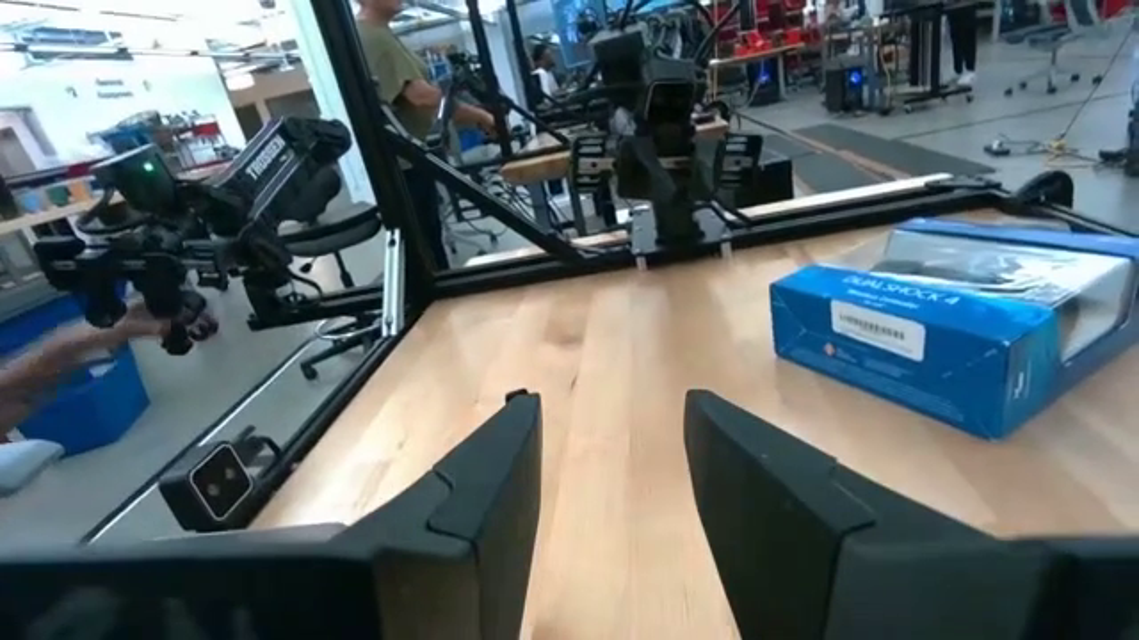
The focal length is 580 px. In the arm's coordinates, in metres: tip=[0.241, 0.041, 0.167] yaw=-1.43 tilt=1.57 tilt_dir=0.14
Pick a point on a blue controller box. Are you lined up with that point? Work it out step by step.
Blue controller box: at (963, 317)
Going straight down, the gripper lands: below the picture
Gap right in the picture ≈ 0.208 m
Gap up in the picture ≈ 0.226 m
Picture right, in the arm's axes = (cos(yaw), sin(yaw)) = (cos(-1.43), sin(-1.43)) = (0.140, -0.990)
Picture up, in the arm's axes = (-sin(yaw), cos(yaw)) = (0.990, 0.140)
Move = gap right · picture right + gap up · picture up = 0.208 · (0.140, -0.990) + 0.226 · (0.990, 0.140) = (0.253, -0.174) m
New position = tip + move = (0.241, 0.041) + (0.253, -0.174) = (0.494, -0.133) m
Distance to move = √(0.253² + (-0.174)²) = 0.307 m
Lined up (within 0.02 m)? 0.307 ≥ 0.02, so no
